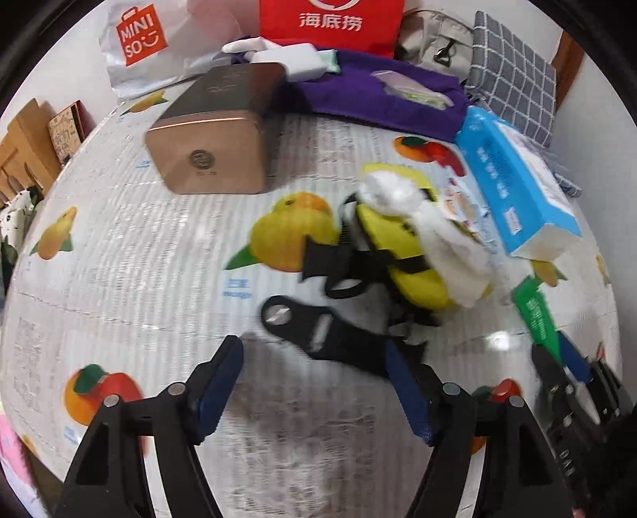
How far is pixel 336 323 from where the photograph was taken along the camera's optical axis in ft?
0.419

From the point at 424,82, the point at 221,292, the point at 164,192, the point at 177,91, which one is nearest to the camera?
the point at 221,292

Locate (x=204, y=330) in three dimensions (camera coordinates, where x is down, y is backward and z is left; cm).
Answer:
(2.9, -12.2, 6.0)

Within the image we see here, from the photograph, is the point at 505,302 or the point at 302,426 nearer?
the point at 302,426

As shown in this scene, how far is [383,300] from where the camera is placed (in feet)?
0.449

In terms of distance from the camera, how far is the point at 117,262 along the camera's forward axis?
0.133 m

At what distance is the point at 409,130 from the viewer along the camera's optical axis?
0.211m

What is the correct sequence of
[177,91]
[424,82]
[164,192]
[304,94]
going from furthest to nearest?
[424,82]
[177,91]
[304,94]
[164,192]

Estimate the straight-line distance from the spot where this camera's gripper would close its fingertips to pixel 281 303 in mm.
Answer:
27

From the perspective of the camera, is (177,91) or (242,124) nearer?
(242,124)

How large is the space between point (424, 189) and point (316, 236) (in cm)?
8.1

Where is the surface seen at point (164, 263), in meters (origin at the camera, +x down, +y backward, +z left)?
(-0.009, -0.136, 0.097)

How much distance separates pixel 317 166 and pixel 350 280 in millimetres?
101

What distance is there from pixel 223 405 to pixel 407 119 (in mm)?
277

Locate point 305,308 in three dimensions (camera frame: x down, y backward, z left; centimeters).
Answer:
(1.7, -13.1, 0.5)

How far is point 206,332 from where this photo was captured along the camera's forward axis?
0.121 m

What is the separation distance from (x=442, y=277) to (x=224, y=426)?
0.134 m

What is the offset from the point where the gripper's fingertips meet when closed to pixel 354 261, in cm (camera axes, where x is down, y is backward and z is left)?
(-4.4, -0.4, -2.2)

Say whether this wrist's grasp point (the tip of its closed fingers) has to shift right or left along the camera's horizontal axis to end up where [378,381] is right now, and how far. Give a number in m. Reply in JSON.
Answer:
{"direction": "right", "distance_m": 0.034}

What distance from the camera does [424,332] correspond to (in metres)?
0.131

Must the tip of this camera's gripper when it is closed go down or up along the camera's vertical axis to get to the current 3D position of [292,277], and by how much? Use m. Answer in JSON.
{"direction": "up", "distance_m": 0.035}

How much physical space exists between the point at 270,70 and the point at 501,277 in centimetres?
24.9

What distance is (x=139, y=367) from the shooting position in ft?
0.354

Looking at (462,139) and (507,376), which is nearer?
(507,376)

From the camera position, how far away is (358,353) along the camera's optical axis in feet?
0.401

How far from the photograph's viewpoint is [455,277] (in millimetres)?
108

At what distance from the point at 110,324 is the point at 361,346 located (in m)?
0.157
